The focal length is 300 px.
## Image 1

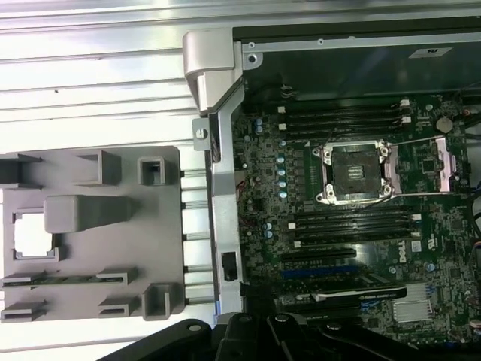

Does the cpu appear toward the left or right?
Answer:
Left.
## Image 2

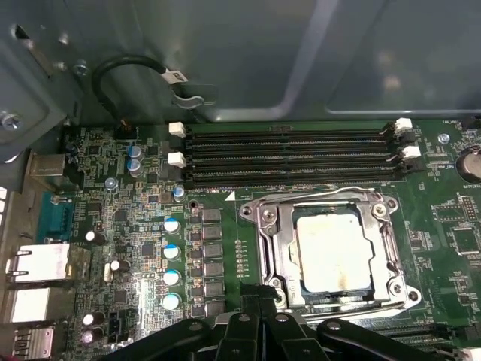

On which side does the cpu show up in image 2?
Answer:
Right.
